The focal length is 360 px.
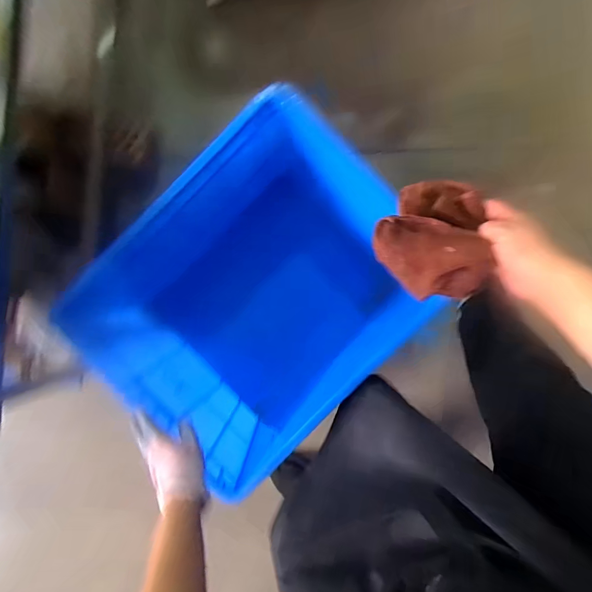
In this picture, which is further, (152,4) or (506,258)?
(152,4)

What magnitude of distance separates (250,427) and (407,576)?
0.526 meters

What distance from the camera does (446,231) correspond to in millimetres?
425

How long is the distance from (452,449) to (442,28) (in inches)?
48.02

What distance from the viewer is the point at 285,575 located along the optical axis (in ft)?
1.840

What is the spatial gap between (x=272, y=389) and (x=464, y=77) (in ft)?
3.710

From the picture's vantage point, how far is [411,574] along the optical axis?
1.524 ft

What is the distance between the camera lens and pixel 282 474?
1039mm

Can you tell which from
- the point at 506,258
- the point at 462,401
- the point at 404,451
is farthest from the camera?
the point at 462,401

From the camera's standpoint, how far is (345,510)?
23.05 inches

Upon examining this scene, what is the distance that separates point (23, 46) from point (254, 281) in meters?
0.751

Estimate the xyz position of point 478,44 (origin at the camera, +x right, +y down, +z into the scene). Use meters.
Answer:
(0.542, -0.750, 1.090)

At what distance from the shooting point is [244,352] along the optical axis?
1.103 m

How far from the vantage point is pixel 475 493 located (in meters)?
0.469

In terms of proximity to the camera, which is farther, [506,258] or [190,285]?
[190,285]

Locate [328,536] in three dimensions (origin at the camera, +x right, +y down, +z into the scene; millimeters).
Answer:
(52, 382, 569)

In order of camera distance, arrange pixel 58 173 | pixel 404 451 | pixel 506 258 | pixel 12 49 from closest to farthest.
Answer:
pixel 506 258, pixel 404 451, pixel 12 49, pixel 58 173

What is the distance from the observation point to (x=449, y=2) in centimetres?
106.8

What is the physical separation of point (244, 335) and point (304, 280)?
0.850 ft

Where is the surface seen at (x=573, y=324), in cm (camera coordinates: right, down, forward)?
(25.8, 2.6, 33.8)

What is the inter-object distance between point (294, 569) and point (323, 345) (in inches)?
27.20

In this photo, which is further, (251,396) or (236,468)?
(251,396)

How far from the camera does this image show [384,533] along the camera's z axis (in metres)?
0.522
